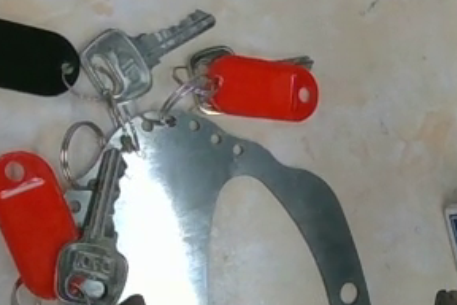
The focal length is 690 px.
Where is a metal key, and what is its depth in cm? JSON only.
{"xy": [94, 266], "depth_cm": 22.7}
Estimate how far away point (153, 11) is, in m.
0.245
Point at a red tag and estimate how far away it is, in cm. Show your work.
Position in the image: (24, 194)
Opposite edges: (6, 153), (56, 270)
Apparent span = √((56 - 6)² + (270 - 153)²) = 127 px
True span ≈ 4.0 cm
Depth = focal length × true span / apparent span = 690 × 4.0 / 127 = 21.7 cm
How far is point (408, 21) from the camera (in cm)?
30.2
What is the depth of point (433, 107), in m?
0.307
